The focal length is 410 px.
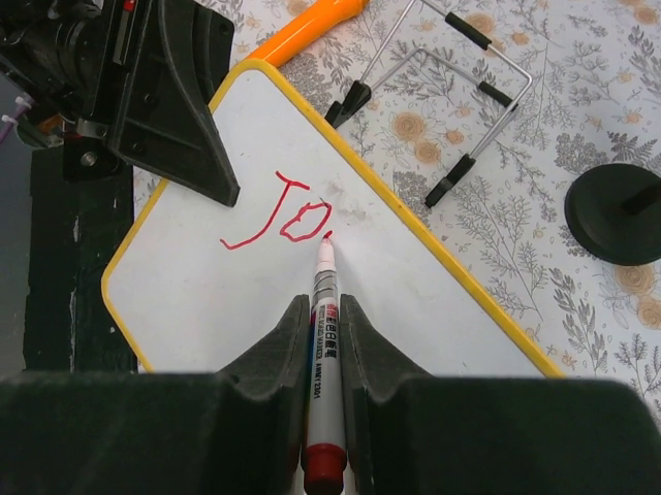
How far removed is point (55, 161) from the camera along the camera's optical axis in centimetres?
49.7

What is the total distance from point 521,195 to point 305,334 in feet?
1.359

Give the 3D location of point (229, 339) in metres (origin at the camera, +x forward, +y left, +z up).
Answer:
(0.242, 0.060, -0.052)

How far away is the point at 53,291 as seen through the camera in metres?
0.445

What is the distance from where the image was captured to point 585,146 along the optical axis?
0.462m

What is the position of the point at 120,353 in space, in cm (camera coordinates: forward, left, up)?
(42.1, 22.0, -10.6)

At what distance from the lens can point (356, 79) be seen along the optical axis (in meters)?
0.460

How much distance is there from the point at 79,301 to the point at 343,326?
43.0 centimetres

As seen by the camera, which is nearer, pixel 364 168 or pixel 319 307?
pixel 319 307

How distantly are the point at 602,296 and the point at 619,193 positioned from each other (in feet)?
0.367

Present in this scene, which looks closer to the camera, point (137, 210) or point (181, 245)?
point (181, 245)

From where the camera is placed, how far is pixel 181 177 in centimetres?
23.5

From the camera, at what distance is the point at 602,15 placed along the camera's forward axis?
518 millimetres

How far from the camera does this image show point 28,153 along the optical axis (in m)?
0.504

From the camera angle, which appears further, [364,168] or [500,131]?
[500,131]

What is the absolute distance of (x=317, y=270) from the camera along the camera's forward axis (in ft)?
0.561

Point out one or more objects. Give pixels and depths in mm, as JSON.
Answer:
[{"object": "red marker", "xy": [323, 330], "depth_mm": 123}, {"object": "board", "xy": [239, 309], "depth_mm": 237}]

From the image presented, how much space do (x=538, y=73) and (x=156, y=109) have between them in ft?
1.529
